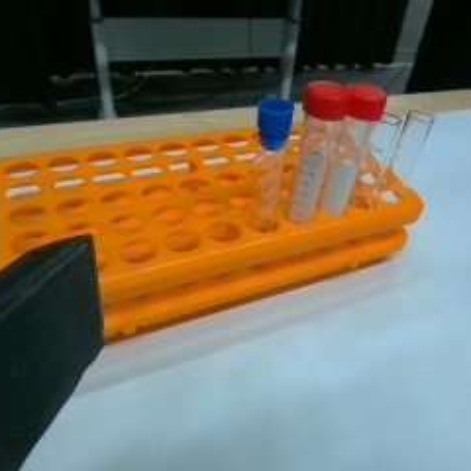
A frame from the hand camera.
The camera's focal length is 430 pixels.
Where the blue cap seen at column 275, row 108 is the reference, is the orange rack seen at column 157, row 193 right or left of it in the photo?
left
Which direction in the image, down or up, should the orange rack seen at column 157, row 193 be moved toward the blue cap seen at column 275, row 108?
up
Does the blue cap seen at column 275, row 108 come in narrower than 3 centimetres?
Yes
